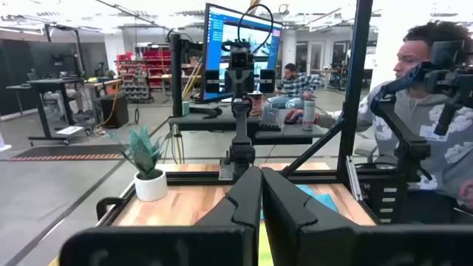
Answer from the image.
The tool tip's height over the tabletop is 359 millimetres.
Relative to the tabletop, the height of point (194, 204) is 0 millimetres.
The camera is 421 millimetres above the tabletop.
